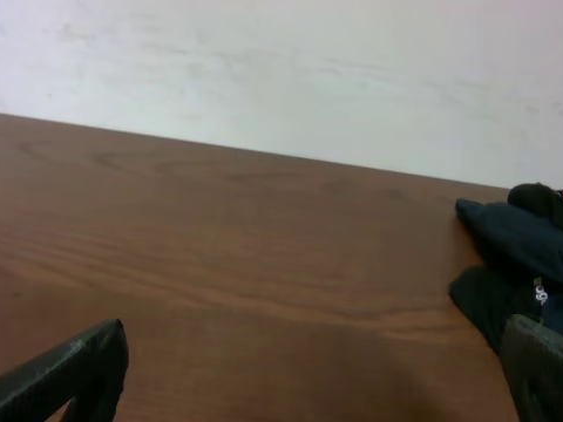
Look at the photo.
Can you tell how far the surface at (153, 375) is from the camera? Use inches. 10.6
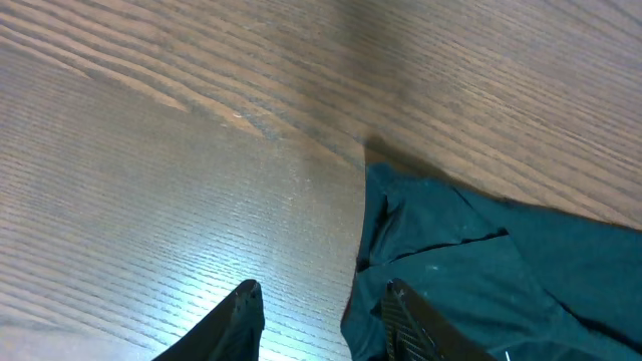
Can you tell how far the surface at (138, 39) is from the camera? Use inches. 9.7
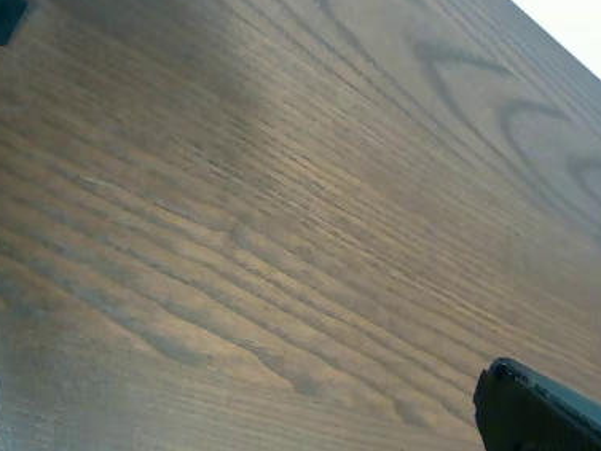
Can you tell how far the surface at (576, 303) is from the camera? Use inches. 18.7
